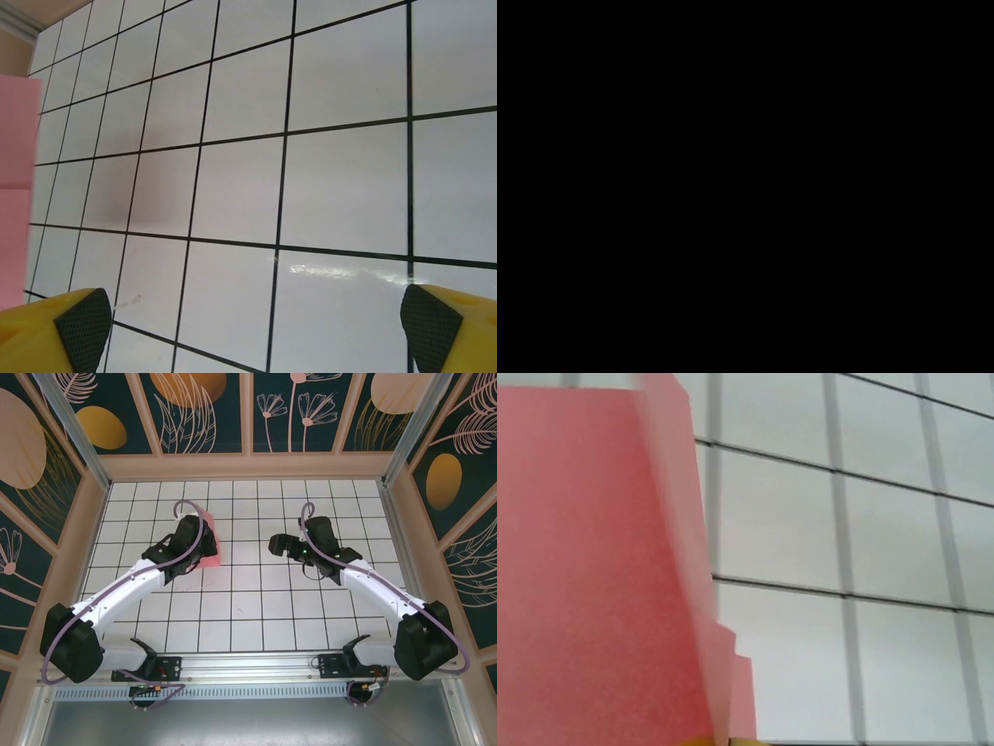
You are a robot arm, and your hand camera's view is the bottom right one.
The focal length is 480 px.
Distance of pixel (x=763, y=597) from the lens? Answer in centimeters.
31.1 centimeters
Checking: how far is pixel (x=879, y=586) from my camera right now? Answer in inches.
13.9 inches
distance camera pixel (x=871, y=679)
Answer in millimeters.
320 millimeters
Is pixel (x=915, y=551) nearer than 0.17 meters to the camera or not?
No
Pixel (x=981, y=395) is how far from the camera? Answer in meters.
0.485 meters
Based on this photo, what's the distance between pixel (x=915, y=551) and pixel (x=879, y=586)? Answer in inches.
1.9 inches
